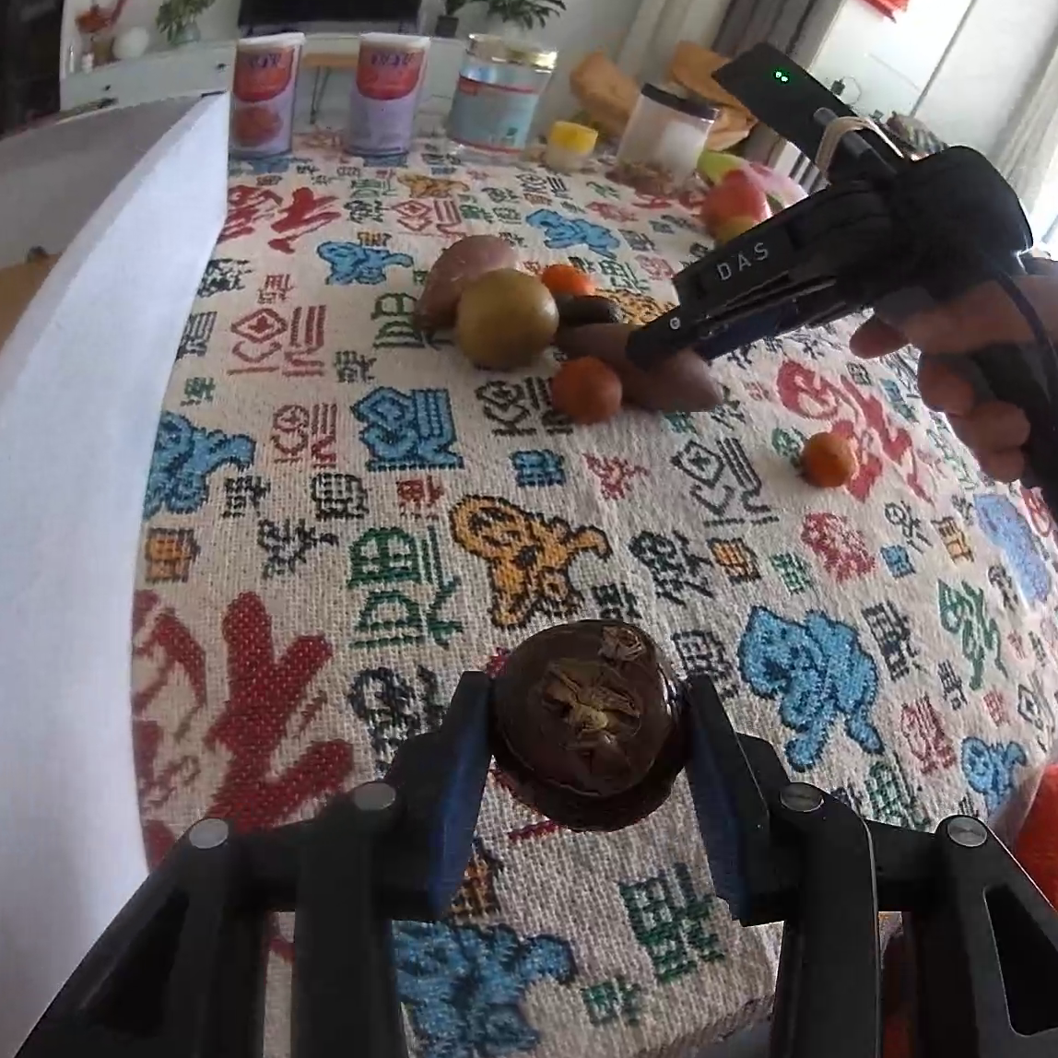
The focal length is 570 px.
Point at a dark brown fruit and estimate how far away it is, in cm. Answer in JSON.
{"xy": [586, 726], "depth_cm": 10.1}
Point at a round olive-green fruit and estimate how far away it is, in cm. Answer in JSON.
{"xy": [505, 318], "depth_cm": 24.1}
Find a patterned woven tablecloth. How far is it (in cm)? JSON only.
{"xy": [425, 523], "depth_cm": 20.7}
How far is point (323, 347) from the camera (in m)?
0.25
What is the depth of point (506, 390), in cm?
26.3
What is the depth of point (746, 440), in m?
0.30
